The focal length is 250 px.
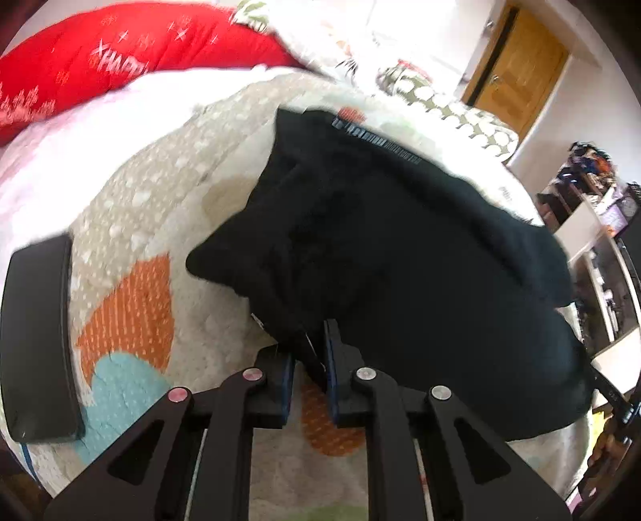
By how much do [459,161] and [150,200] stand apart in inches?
18.49

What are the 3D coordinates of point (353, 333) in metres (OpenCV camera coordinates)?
(0.024, 0.037, 0.125)

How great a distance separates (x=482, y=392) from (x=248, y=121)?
36.5 centimetres

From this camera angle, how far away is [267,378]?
0.076m

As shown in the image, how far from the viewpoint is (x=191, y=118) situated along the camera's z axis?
0.827ft

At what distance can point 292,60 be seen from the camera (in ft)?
1.545

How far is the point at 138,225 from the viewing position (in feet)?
0.507

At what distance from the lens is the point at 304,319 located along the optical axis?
0.390ft

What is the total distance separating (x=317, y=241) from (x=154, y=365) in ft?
0.394

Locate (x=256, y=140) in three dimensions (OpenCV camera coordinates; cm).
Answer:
(-5.8, -13.5, 24.7)

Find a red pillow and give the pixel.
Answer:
(80, 68)

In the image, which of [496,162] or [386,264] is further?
[496,162]

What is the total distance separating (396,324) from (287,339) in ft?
0.225

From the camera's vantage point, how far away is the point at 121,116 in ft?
0.836

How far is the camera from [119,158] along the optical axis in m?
0.188

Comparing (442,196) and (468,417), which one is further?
(442,196)

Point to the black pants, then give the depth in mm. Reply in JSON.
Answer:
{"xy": [401, 257], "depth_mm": 165}

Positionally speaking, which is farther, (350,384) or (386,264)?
(386,264)

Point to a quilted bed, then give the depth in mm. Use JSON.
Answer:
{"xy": [132, 249], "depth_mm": 143}

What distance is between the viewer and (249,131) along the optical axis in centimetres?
25.6
